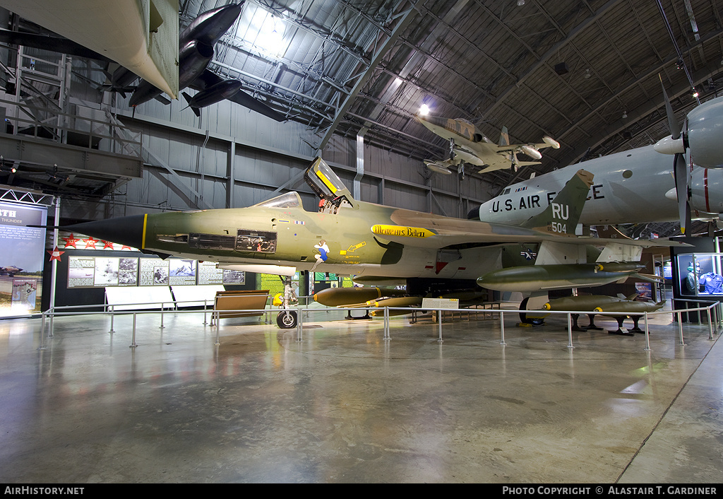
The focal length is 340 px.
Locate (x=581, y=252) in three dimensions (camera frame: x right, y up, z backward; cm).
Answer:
(615, -9, -950)

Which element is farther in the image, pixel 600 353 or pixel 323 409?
pixel 600 353

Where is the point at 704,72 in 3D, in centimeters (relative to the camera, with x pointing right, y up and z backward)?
(1942, 1002, -1925)

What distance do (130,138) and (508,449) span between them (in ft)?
51.4

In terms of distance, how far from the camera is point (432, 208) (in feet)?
77.4

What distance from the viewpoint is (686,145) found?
442cm

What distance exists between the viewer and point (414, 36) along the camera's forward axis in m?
15.2

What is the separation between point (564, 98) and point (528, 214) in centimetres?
1179

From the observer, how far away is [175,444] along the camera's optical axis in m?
2.48

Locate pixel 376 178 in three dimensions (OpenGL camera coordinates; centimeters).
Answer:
(93, 434, -2078)

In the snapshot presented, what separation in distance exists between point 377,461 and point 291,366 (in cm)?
280

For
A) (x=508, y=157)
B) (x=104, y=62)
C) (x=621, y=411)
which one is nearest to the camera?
(x=621, y=411)

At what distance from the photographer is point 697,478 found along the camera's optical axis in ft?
6.63

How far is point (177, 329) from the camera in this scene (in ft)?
28.0

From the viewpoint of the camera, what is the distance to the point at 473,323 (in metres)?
9.87

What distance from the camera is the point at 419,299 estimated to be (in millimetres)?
9891

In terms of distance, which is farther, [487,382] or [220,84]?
[220,84]

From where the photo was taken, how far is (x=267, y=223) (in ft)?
23.2

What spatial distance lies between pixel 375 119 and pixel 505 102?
778 cm

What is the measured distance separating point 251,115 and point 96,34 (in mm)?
15761

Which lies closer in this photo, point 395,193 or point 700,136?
point 700,136

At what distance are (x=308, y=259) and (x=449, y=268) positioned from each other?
13.7 ft

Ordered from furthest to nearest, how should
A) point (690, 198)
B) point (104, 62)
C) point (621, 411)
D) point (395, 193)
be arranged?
point (395, 193) > point (104, 62) > point (690, 198) > point (621, 411)
